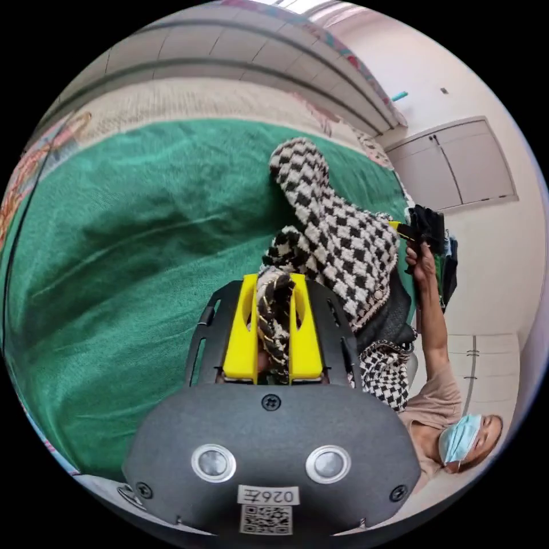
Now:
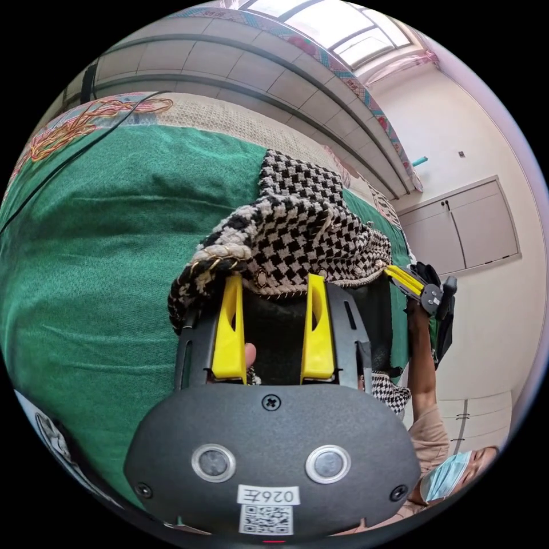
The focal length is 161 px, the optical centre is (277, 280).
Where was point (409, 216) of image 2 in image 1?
[397, 151]
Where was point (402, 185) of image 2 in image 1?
[384, 120]
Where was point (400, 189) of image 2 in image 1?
[382, 125]
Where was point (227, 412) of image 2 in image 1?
on the gripper
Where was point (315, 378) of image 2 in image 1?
on the gripper
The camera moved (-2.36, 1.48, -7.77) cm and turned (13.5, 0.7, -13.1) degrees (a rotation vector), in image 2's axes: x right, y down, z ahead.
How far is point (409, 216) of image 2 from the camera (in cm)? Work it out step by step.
Match in image 1: (397, 151)
Lens distortion: too large to triangulate
Depth ~ 195.5 cm
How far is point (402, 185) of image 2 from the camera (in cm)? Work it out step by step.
Match in image 1: (384, 120)
Lens distortion: too large to triangulate
Depth ~ 165.8 cm
